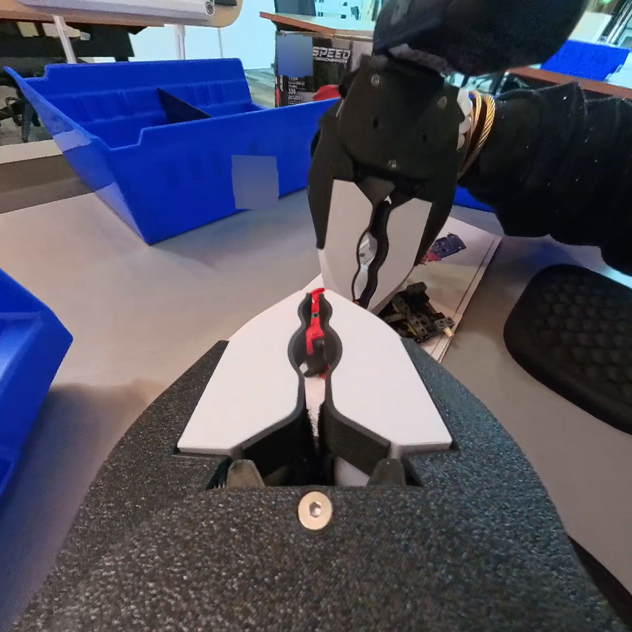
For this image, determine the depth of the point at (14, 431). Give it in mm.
128 mm
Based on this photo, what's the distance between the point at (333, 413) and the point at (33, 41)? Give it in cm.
179.4 cm
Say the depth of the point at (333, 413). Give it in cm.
7.2 cm
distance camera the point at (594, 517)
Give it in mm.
163 mm
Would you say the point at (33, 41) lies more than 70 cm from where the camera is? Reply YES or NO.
YES
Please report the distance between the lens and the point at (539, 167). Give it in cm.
21.8 cm
